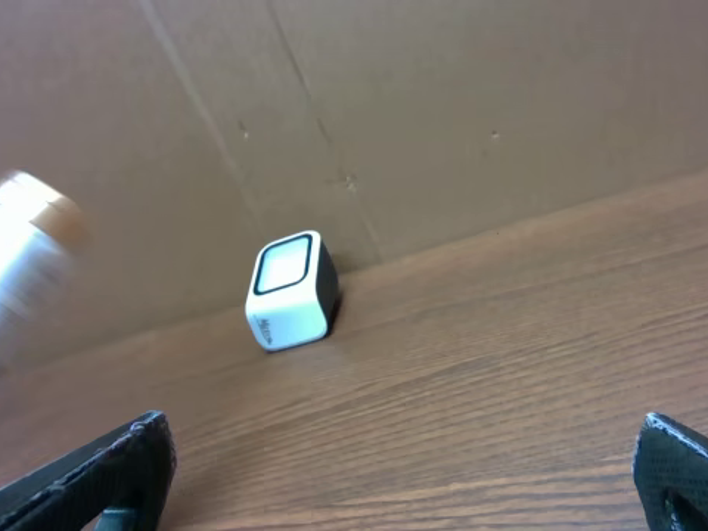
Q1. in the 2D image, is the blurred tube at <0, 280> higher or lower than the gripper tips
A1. In the 2D image, the blurred tube at <0, 280> appears higher than the gripper tips.

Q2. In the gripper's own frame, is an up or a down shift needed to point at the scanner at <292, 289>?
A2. Shift down.

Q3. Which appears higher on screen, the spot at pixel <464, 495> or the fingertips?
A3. In the image, the fingertips appear higher than the spot at pixel <464, 495>.

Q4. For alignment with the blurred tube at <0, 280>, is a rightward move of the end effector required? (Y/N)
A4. N

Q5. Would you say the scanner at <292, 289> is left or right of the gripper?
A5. It's left for the scanner at <292, 289>.

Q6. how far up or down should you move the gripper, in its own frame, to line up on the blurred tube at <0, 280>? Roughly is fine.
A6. It's 0.05 metres down in the gripper's frame.

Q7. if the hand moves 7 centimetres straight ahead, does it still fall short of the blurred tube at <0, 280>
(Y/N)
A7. Y

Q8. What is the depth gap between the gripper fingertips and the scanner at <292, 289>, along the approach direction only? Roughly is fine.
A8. That'd be 0.39 metres.

